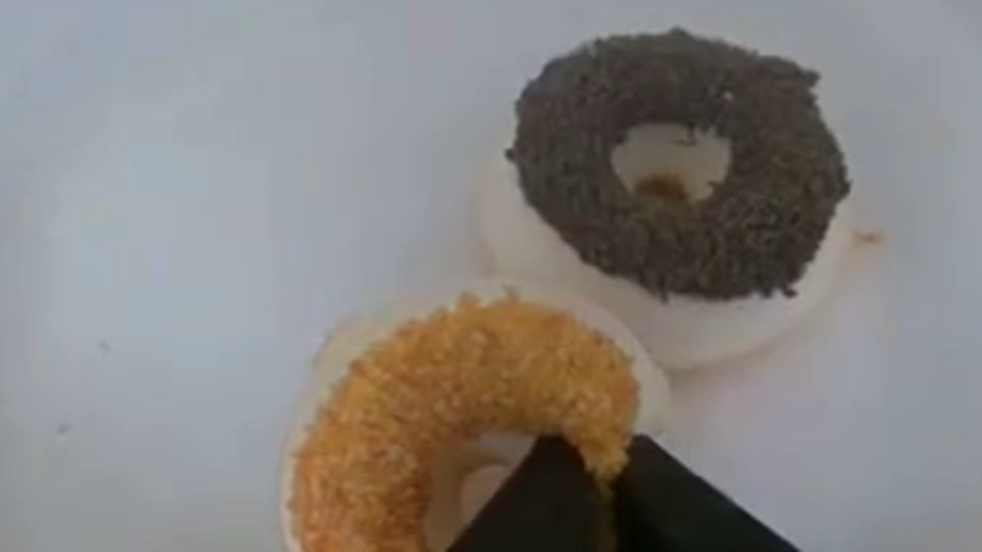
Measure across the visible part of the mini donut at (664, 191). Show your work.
Actual size ≈ 4.9 cm
Edge pixels: (514, 106), (838, 268)
Size in pixels = √((838 - 514)² + (268 - 106)²) = 362 px
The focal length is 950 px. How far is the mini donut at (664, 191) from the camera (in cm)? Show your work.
Depth = focal length · actual size / size in pixels = 950 · 4.9 / 362 = 12.9 cm
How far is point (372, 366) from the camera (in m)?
0.105
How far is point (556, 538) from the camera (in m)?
0.081
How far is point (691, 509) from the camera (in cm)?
8.8
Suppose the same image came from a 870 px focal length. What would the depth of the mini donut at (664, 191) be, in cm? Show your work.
Depth = focal length · actual size / size in pixels = 870 · 4.9 / 362 = 11.8 cm
